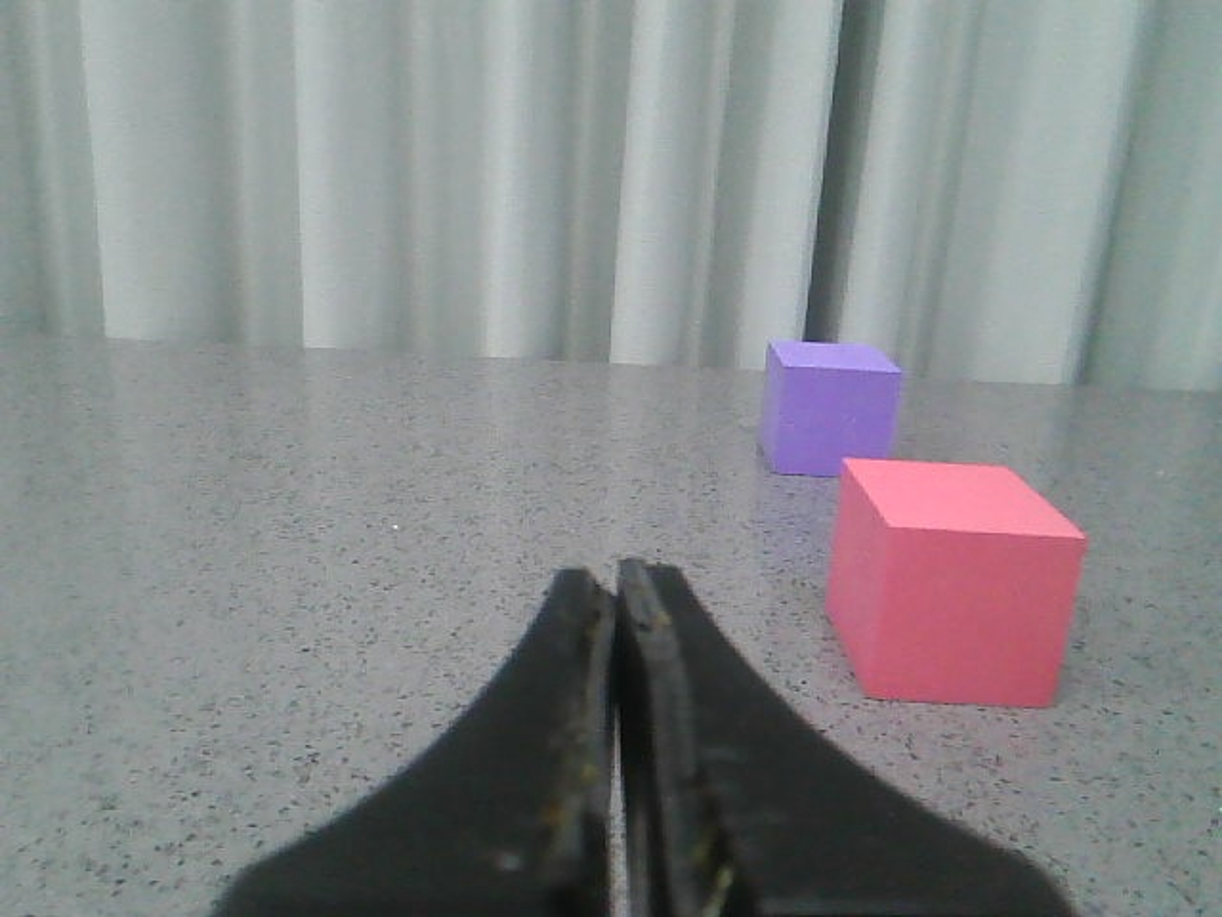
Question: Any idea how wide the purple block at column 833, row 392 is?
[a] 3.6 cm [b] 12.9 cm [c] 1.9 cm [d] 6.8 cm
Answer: d

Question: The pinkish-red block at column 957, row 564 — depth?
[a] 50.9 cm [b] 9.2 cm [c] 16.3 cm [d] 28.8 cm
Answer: d

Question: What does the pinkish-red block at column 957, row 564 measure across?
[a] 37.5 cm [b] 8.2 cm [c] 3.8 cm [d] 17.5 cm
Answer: b

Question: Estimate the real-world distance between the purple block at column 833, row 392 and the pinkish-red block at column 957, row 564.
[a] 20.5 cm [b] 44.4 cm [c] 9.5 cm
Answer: a

